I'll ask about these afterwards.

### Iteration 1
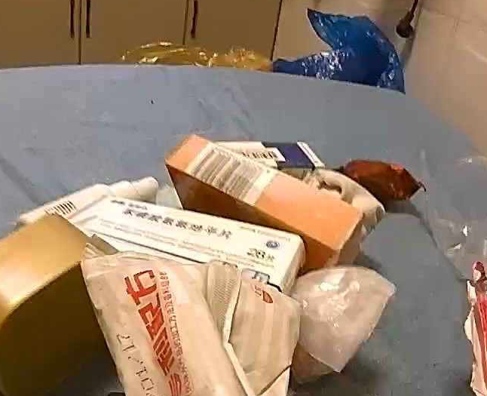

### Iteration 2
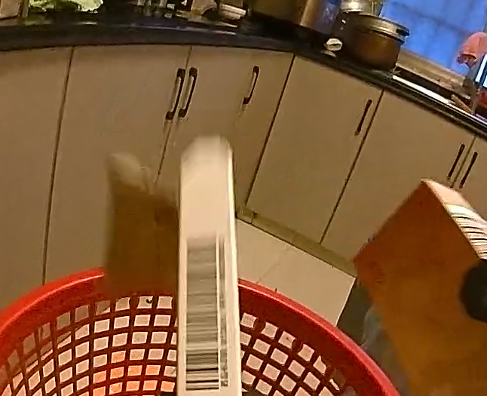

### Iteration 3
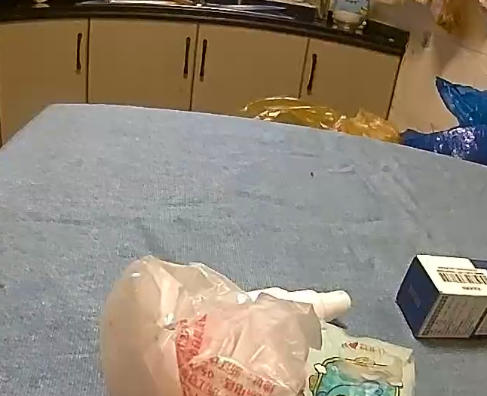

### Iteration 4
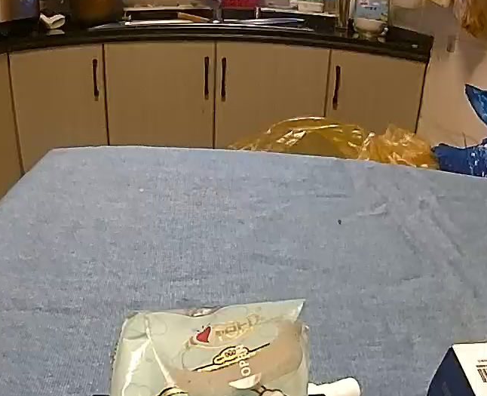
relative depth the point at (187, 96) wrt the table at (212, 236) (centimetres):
117.8
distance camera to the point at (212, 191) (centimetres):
40.9
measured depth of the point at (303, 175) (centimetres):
45.8
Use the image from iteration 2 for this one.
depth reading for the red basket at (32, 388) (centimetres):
20.4
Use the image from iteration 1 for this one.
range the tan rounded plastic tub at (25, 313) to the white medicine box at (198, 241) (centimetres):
8.4
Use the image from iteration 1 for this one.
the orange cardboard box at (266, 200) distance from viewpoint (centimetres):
22.0
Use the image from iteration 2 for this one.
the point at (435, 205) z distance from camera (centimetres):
15.4
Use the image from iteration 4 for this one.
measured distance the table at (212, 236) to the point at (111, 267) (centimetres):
8.0
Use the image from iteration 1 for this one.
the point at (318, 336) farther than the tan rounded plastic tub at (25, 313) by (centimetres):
3.8
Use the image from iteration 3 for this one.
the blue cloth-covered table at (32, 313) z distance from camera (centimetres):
20.8
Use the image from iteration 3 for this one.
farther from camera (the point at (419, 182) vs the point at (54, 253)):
point at (419, 182)
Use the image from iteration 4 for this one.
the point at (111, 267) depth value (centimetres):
28.8
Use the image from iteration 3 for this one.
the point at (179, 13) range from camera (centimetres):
146.2
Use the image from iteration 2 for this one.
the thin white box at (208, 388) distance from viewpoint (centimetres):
8.9
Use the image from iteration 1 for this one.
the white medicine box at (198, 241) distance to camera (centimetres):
20.1
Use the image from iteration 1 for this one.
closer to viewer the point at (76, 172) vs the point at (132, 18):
point at (76, 172)
